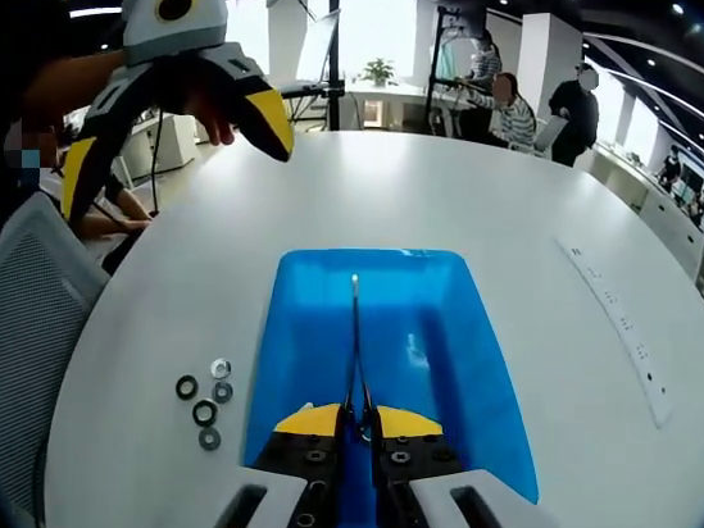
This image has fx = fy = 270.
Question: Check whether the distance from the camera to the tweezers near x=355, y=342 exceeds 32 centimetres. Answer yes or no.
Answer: no

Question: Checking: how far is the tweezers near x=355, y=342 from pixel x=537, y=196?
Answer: 44.2 centimetres

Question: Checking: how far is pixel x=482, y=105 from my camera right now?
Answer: 163.9 centimetres

